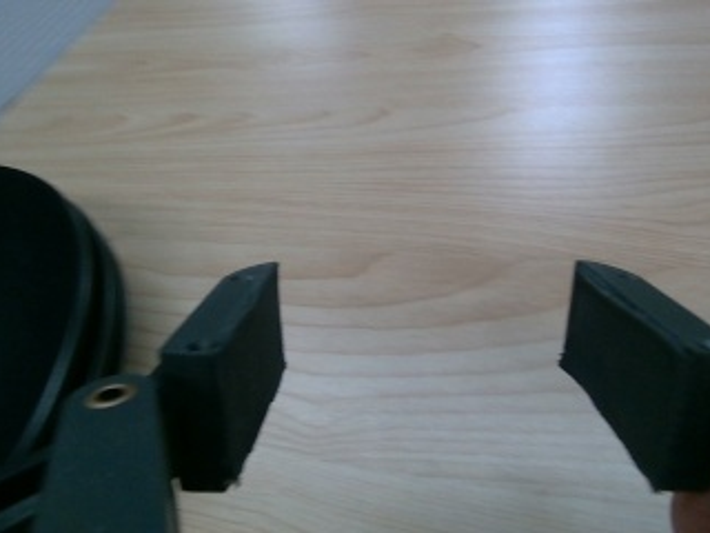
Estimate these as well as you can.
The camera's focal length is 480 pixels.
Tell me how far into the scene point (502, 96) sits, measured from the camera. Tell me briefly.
The picture puts point (502, 96) at a depth of 24.7 centimetres.
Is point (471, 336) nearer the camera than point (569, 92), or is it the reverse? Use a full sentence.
Between point (471, 336) and point (569, 92), the one more in the foreground is point (471, 336).
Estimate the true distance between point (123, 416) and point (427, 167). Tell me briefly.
distance from point (123, 416) to point (427, 167) is roughly 18.9 centimetres
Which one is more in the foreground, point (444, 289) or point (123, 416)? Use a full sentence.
Of point (444, 289) and point (123, 416), the shallower in depth is point (123, 416).
